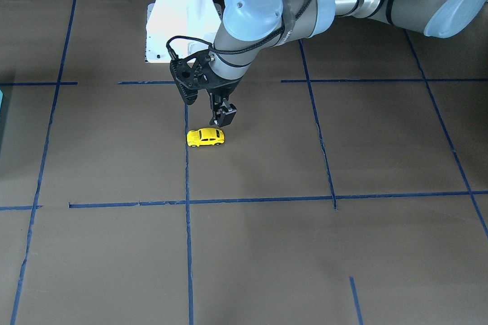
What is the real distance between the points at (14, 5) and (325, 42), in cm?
110.1
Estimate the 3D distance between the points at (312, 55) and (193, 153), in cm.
55.4
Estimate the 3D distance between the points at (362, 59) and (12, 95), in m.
1.140
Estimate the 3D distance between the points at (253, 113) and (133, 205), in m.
0.450
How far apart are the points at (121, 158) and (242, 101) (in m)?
0.407
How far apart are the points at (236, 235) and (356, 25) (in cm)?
89.5
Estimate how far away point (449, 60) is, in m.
1.089
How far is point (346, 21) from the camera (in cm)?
113.1
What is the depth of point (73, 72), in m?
0.993
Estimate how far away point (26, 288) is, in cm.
73.3
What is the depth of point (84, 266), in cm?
75.6
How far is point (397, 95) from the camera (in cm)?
101.4
